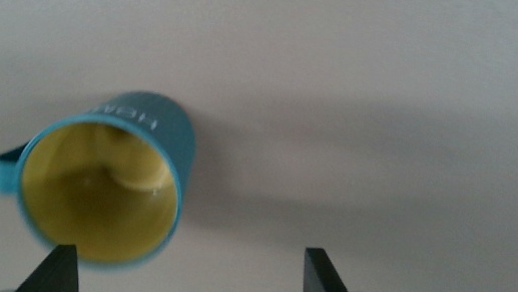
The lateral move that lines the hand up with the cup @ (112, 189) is 66 mm left.
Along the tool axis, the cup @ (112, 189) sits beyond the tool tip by 118 mm.
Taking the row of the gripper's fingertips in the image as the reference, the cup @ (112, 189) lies above it.
